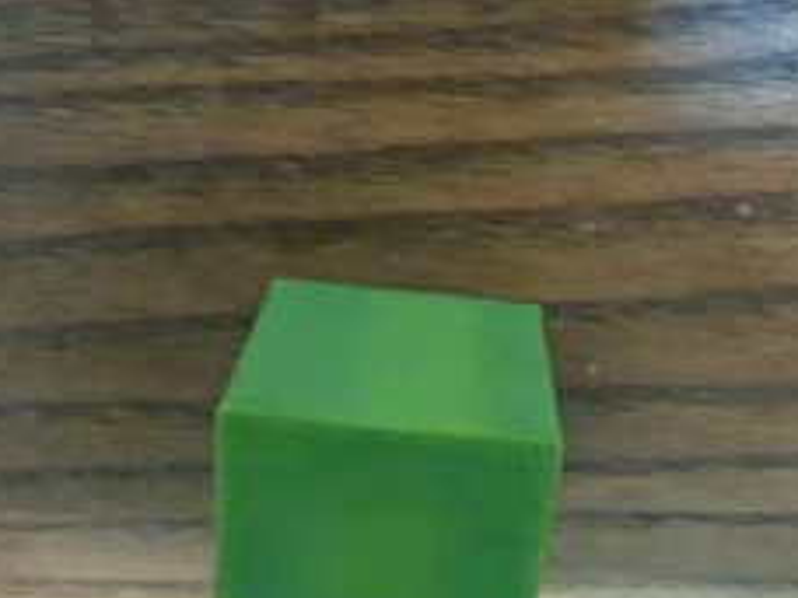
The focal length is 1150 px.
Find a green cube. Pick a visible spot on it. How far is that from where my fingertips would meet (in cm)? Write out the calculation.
Where the fingertips would meet: pixel (433, 586), depth ≈ 9.8 cm
Green cube: pixel (383, 494), depth ≈ 8.6 cm
Ahead = object depth − fingertip depth = 8.6 − 9.8 = -1.2 cm
Right of the fingertips ≈ -0.4 cm
Down from the fingertips ≈ -1.0 cm
Distance = √(ahead² + right² + down²) = √((-1.2)² + (-0.4)² + (-1.0)²) = 1.6 cm
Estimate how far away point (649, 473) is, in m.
0.114
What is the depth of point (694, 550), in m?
0.117
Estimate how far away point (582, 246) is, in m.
0.106
